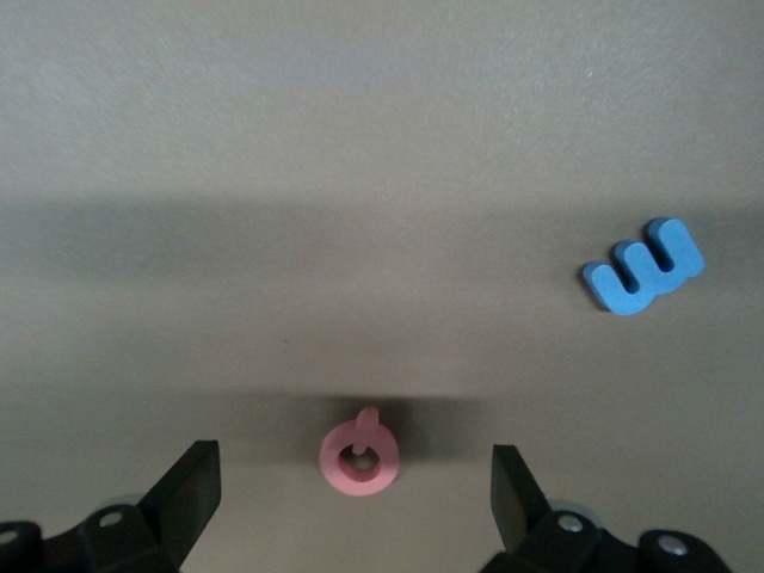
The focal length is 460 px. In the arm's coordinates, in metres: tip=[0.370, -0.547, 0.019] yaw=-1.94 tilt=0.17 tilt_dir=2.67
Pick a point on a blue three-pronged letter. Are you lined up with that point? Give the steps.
Blue three-pronged letter: at (645, 269)
Spot straight below the gripper: (361, 430)
Gap right in the picture ≈ 0.104 m
Gap up in the picture ≈ 0.066 m
Picture right, in the arm's axes = (cos(yaw), sin(yaw)) = (cos(-1.94), sin(-1.94)) = (-0.361, -0.933)
Picture up, in the arm's axes = (-sin(yaw), cos(yaw)) = (0.933, -0.361)
Move = gap right × picture right + gap up × picture up = 0.104 × (-0.361, -0.933) + 0.066 × (0.933, -0.361) = (0.024, -0.121) m
New position = tip + move = (0.370, -0.547) + (0.024, -0.121) = (0.394, -0.668) m
Length of the move = √(0.024² + (-0.121)²) = 0.123 m
Lined up (within 0.02 m)? 0.123 ≥ 0.02, so no
